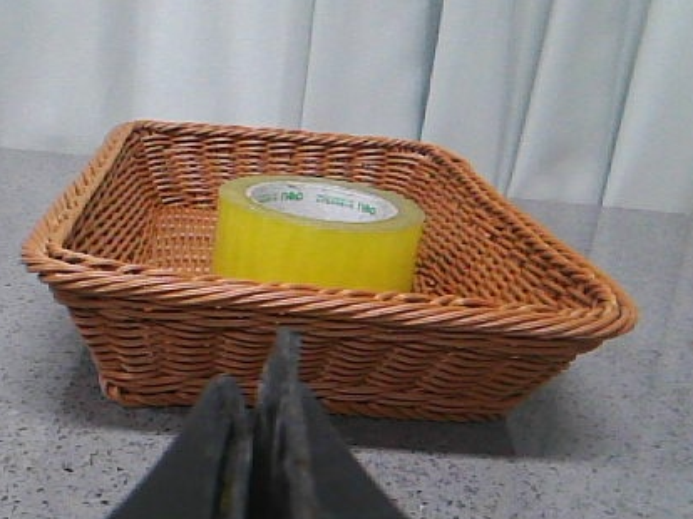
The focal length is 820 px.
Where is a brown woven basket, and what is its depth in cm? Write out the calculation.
Location: (503, 308)
Edges: (23, 257), (619, 286)
Size in the image = √((619 − 23)² + (286 − 257)²) = 597 px
Physical size ≈ 23.9 cm
Depth = focal length × physical size / size in the image = 820 × 23.9 / 597 = 32.8 cm
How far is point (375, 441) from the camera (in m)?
0.33
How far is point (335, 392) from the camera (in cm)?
33.4
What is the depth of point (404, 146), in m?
0.61
